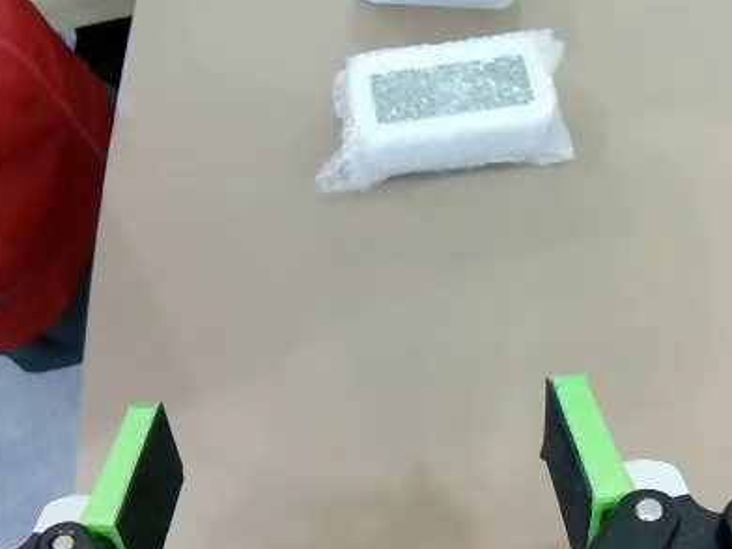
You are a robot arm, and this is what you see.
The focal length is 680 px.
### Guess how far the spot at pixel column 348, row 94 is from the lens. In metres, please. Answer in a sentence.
The range from the camera to the spot at pixel column 348, row 94 is 0.457 metres.

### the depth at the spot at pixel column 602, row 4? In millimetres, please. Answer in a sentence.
In this image, the depth of the spot at pixel column 602, row 4 is roughly 519 millimetres.

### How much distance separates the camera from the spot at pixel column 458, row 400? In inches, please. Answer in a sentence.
The spot at pixel column 458, row 400 is at a depth of 17.2 inches.

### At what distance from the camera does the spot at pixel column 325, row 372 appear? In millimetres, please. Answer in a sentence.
The z-distance from the camera to the spot at pixel column 325, row 372 is 451 millimetres.

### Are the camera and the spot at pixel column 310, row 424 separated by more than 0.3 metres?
Yes.

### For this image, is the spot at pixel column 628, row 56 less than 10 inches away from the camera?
No.

